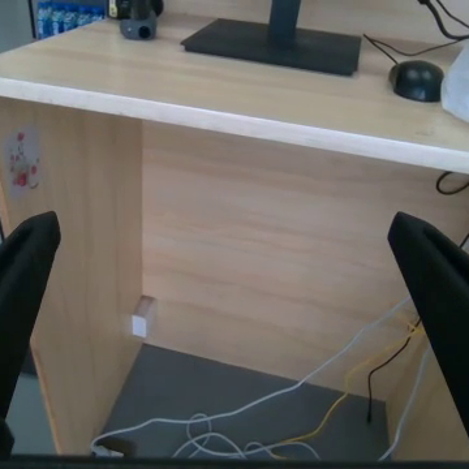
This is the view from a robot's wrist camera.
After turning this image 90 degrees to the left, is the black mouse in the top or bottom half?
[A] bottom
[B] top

B

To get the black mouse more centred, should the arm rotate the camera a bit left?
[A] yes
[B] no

B

